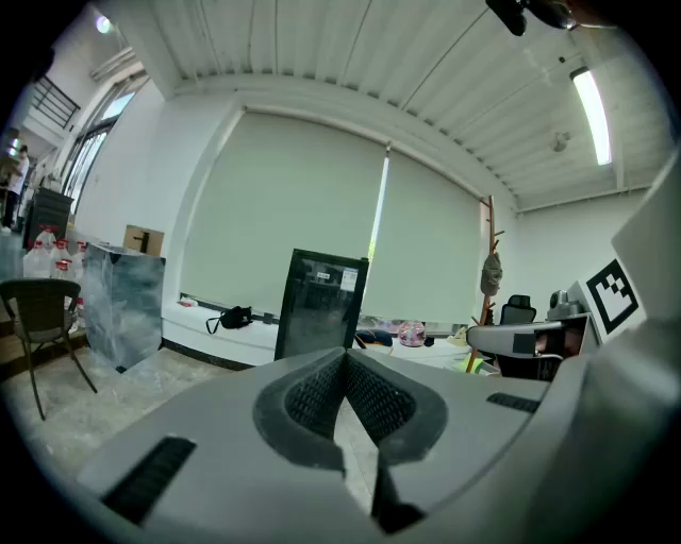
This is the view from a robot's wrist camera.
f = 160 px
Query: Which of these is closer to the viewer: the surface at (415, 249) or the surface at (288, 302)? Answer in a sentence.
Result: When the surface at (415, 249) and the surface at (288, 302) are compared by distance to the camera, the closer is the surface at (288, 302).
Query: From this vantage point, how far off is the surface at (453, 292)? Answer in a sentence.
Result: Measured from the camera, the surface at (453, 292) is 1.84 m away.
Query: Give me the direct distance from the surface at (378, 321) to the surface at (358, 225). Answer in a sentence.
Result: The direct distance between the surface at (378, 321) and the surface at (358, 225) works out to 1.05 m.
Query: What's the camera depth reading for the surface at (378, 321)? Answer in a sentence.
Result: The picture puts the surface at (378, 321) at a depth of 1.70 m.
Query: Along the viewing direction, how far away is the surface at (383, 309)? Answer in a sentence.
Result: The camera sees the surface at (383, 309) at a depth of 1.60 m.
